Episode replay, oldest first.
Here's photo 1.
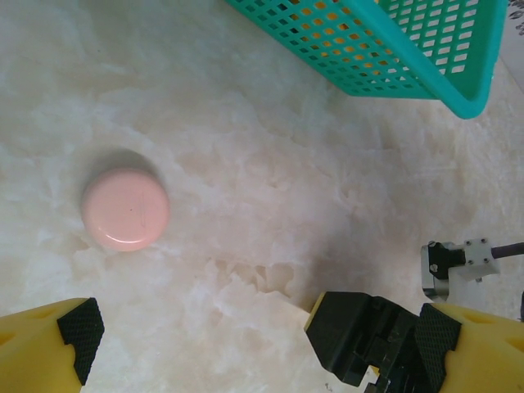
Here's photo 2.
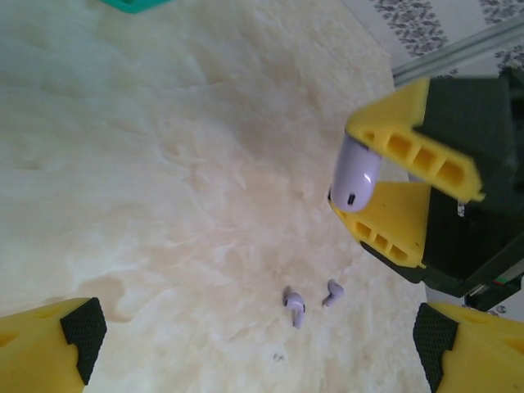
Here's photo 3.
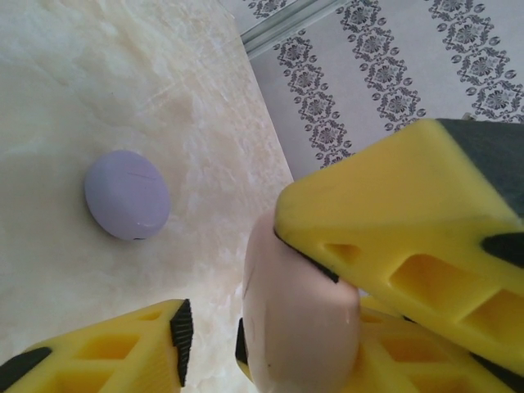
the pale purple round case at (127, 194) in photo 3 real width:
4.7 centimetres.
